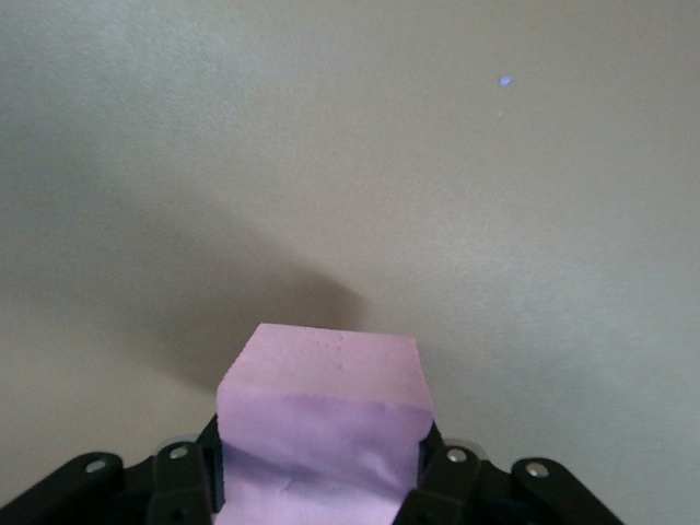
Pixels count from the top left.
At what distance from the camera does the pink block located at (323,416) appear? (Unit: inches) Round it.
roughly 5in
So how far away from us is the spot at pixel (246,253) in this picture? (Unit: inches) Round it.
roughly 8in
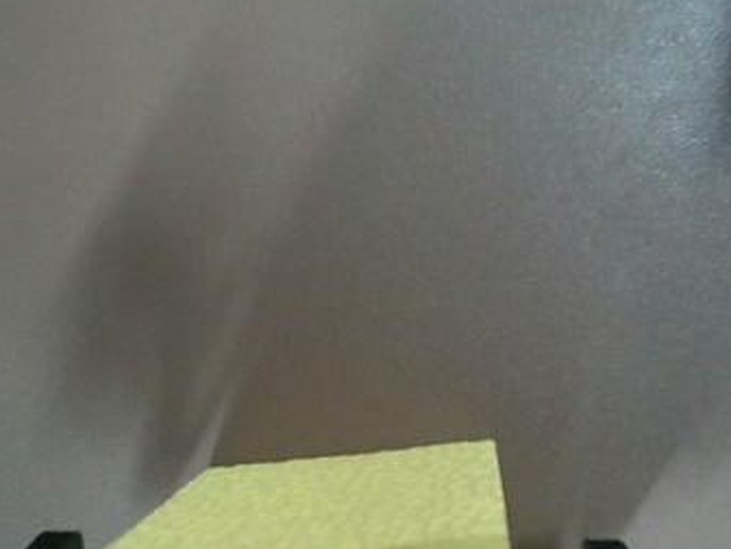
At what distance from the camera does the spot at pixel (531,25) appear? (Unit: inches) Round it.
roughly 7in
So how far away from us is the spot at pixel (636,140) in this picture? (Unit: inches) Round it.
roughly 6in
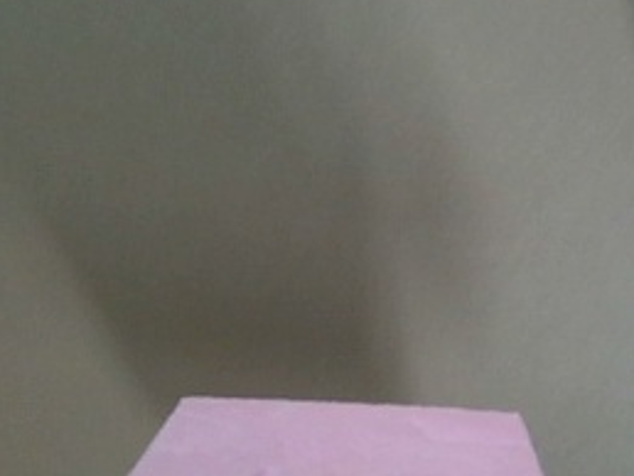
At what distance from the camera does the spot at pixel (116,121) appear? (Unit: inches) Round it.
roughly 10in
So how far away from us is the spot at pixel (313,33) in this picture? (Unit: inches) Round it.
roughly 9in
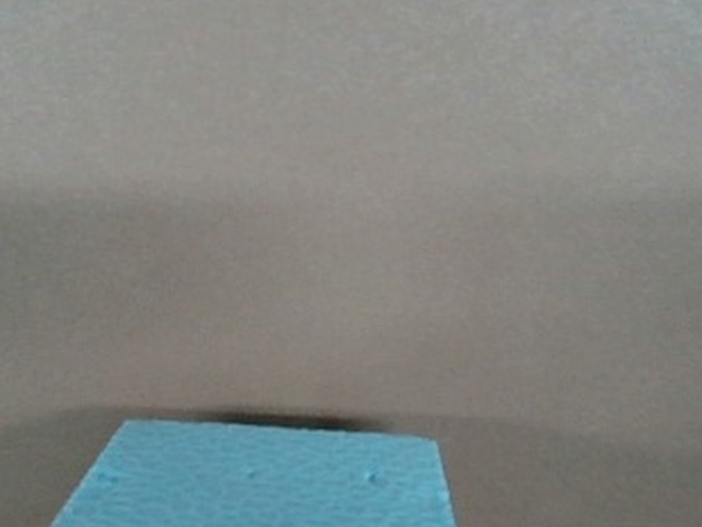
At what distance from the camera does the spot at pixel (312,196) appear? (Unit: inches) Round it.
roughly 7in
So how far away from us is the spot at pixel (414,450) in this picture? (Unit: inches) Round it.
roughly 6in
